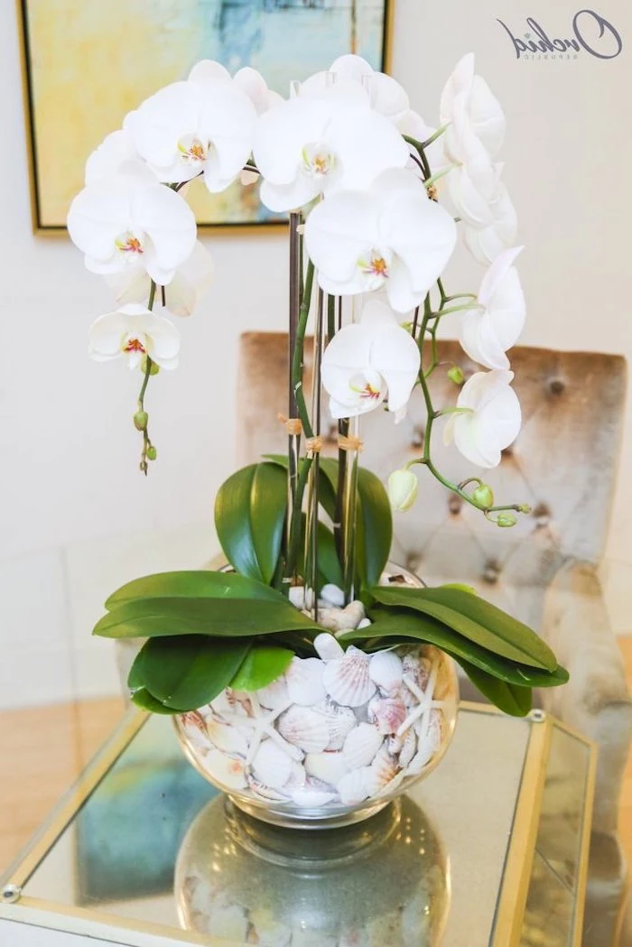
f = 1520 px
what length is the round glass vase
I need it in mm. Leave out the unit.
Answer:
209
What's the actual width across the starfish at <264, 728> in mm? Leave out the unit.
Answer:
72
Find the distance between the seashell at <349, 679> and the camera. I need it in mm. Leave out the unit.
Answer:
1160
